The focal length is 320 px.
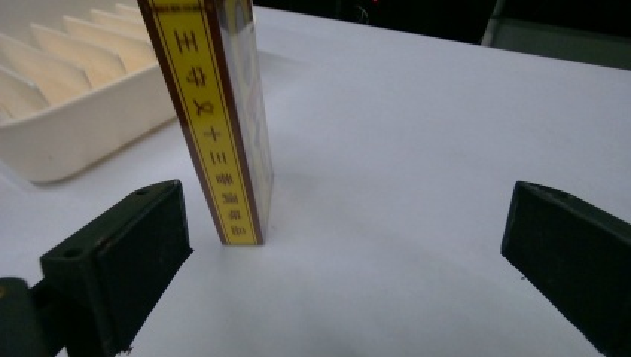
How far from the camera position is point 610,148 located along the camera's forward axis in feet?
0.775

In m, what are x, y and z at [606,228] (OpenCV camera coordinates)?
(0.059, 0.010, 0.065)

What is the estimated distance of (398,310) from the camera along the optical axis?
148 millimetres

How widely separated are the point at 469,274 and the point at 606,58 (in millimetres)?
1614

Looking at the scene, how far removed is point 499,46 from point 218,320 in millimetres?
1665

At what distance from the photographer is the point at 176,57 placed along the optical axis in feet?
0.341

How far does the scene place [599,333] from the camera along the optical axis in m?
0.067

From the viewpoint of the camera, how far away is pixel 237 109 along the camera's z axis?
11.8 cm

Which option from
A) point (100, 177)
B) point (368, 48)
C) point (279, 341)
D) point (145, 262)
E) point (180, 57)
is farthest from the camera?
point (368, 48)

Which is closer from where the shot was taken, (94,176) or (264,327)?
(264,327)

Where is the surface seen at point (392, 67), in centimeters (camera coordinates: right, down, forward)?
(8.1, -11.6, 33.9)

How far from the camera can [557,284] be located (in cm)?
7.5

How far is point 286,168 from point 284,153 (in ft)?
0.054

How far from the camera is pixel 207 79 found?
109 mm

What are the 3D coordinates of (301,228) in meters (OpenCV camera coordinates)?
(-0.008, 0.028, 0.183)

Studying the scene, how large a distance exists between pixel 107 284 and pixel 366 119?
0.231 m

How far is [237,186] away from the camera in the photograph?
5.64 inches

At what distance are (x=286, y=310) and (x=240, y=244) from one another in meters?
0.044

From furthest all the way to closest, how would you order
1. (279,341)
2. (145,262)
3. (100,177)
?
(100,177)
(279,341)
(145,262)

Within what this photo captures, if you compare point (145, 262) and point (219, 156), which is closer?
point (145, 262)

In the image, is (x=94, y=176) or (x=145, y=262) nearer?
(x=145, y=262)

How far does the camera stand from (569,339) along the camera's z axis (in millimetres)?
137

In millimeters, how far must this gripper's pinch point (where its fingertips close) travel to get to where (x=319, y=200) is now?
87

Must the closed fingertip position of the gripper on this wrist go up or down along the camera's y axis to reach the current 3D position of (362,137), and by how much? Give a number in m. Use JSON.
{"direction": "up", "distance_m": 0.038}

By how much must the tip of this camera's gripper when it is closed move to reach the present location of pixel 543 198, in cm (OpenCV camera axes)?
(4.7, -0.2, -3.5)

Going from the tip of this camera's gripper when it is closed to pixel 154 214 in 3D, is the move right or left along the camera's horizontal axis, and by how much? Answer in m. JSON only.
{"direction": "left", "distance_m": 0.046}

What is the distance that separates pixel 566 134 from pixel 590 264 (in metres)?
0.233
